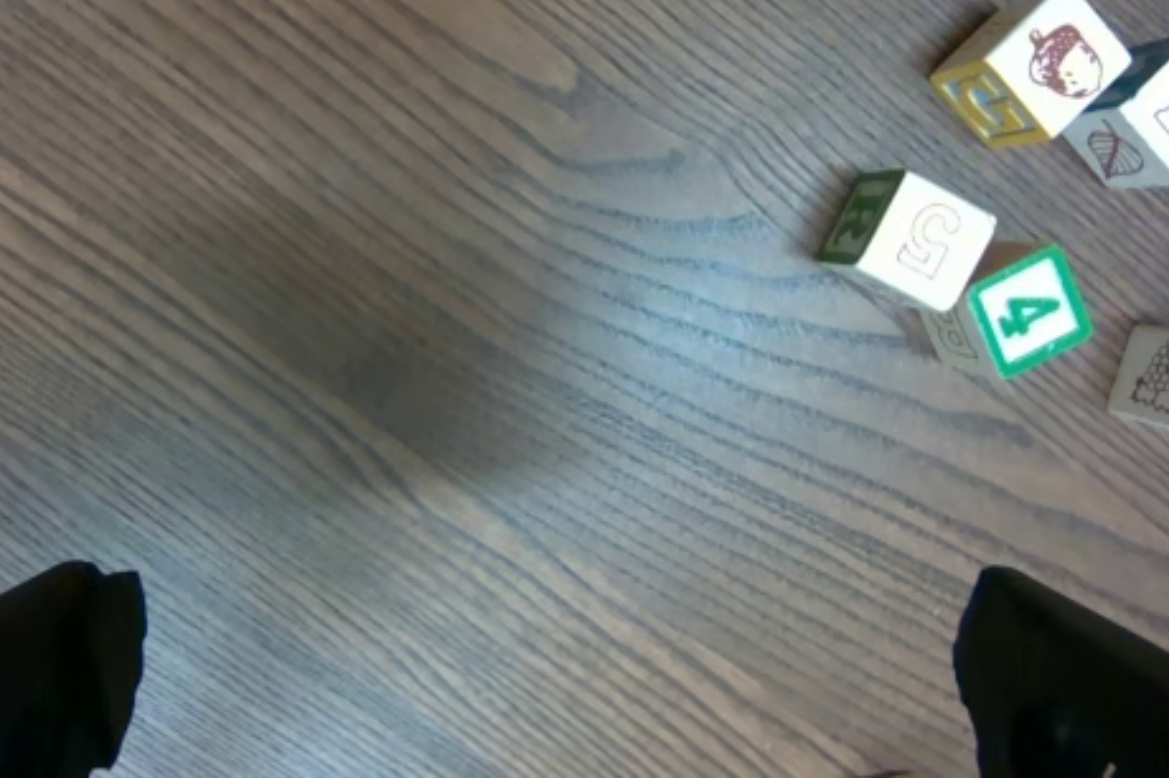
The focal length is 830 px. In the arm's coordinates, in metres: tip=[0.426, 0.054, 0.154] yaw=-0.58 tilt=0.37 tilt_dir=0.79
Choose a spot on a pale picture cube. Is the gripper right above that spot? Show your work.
Pale picture cube: at (1167, 118)
Where the gripper would land: (474, 386)
Gap right in the image: about 0.190 m
Gap up in the image: about 0.079 m
Image right, in the arm's axes = (cos(yaw), sin(yaw)) = (cos(-0.58), sin(-0.58)) = (0.836, -0.548)
Image up, in the arm's axes = (-sin(yaw), cos(yaw)) = (0.548, 0.836)
Move = gap right * image right + gap up * image up = 0.190 * (0.836, -0.548) + 0.079 * (0.548, 0.836) = (0.202, -0.038) m
Goal = tip + move = (0.426, 0.054) + (0.202, -0.038) = (0.628, 0.016) m
Distance to move = sqrt(0.202^2 + (-0.038)^2) = 0.206 m
Lined up (within 0.02 m)? 0.206 >= 0.02, so no
